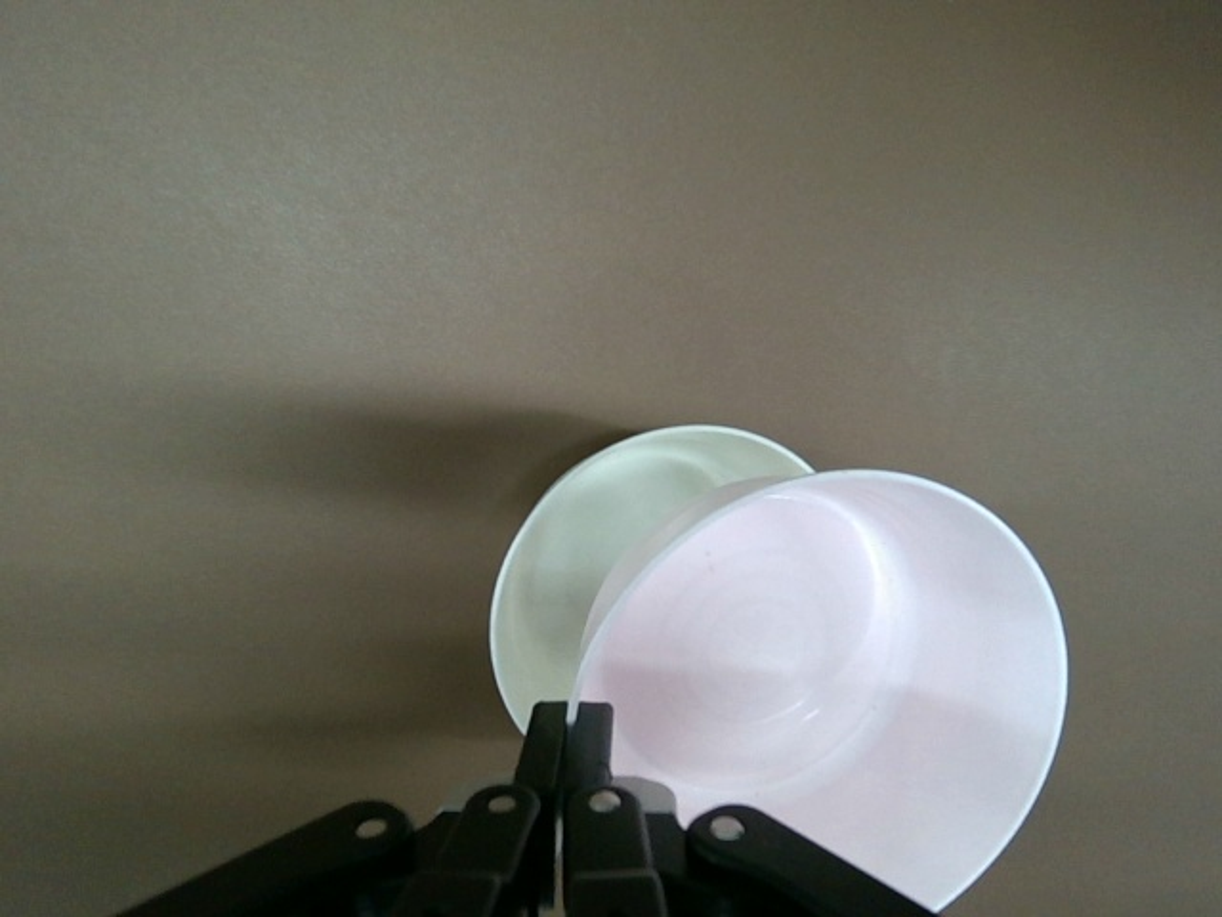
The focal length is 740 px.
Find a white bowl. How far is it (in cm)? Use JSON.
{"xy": [575, 562], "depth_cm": 25.7}
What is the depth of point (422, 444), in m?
0.24
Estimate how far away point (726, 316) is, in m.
0.26
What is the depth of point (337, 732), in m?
0.25
